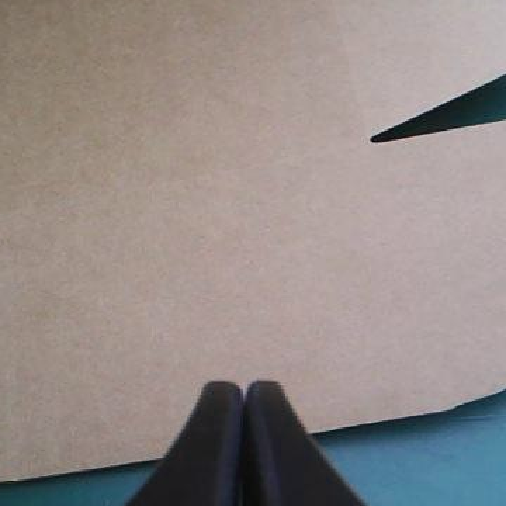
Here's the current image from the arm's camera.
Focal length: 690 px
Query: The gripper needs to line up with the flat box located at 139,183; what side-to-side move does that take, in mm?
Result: Left 40 millimeters
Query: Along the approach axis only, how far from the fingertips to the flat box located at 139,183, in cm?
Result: 16.8 centimeters
